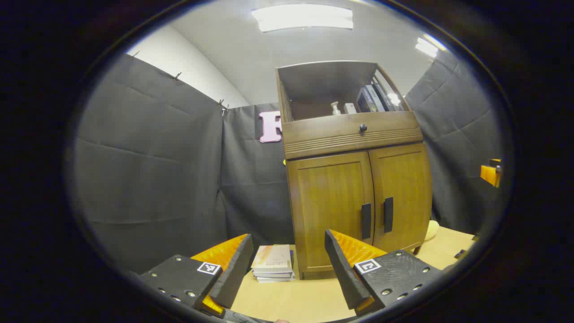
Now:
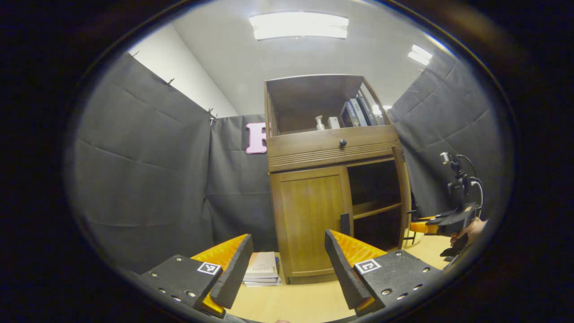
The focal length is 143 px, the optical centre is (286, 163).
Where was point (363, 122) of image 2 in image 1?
[381, 108]
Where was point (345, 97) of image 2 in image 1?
[360, 83]
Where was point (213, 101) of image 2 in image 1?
[223, 93]
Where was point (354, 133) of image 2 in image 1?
[374, 119]
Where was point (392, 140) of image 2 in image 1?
[412, 127]
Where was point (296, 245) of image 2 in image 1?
[313, 238]
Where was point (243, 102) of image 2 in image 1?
[254, 92]
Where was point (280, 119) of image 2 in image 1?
[294, 106]
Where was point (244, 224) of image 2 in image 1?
[259, 216]
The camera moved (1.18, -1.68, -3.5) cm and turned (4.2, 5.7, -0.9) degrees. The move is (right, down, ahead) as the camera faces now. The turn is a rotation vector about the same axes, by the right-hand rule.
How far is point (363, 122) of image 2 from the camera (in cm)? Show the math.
Match in image 1: (381, 108)
Lens distortion: too large to triangulate
Estimated depth ≈ 69.5 cm
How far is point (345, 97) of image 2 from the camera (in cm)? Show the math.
Match in image 1: (360, 83)
Lens distortion: too large to triangulate
Estimated depth ≈ 86.0 cm
